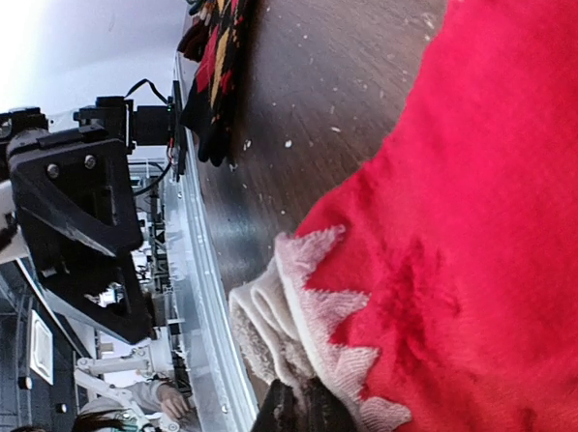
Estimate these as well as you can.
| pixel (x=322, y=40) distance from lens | 3.9in |
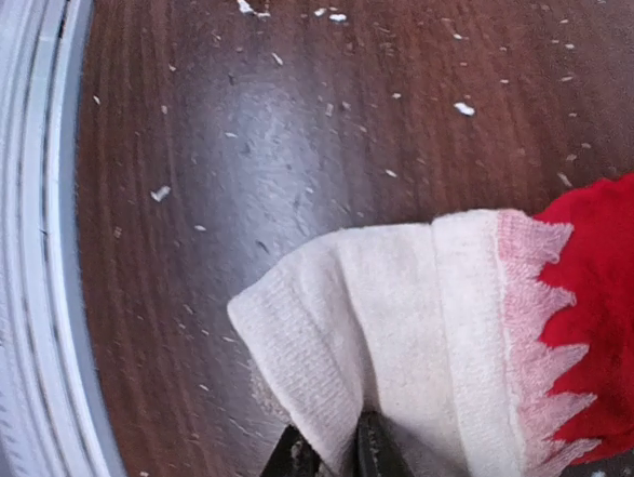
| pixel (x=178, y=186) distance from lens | 4.7in |
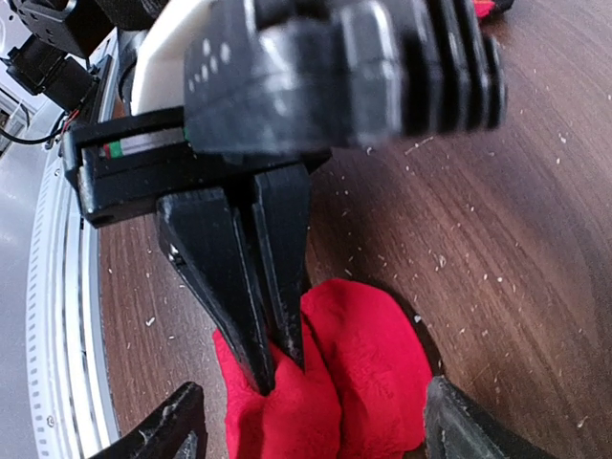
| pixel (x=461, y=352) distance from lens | 4.7in |
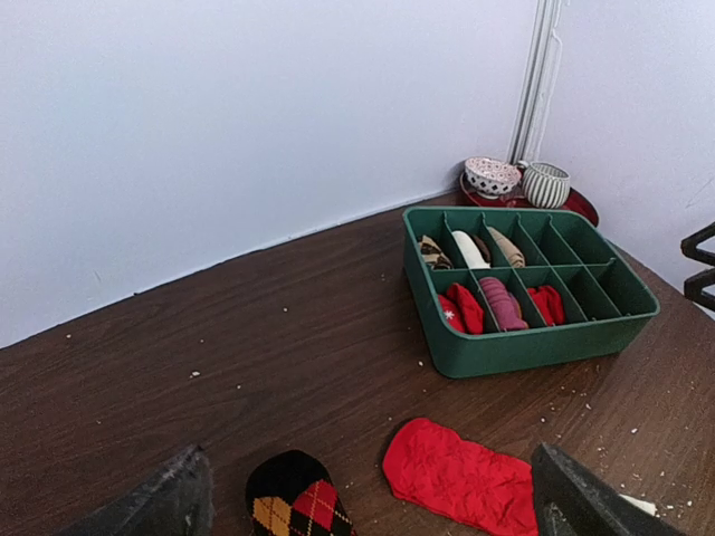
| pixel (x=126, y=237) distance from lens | 16.8in |
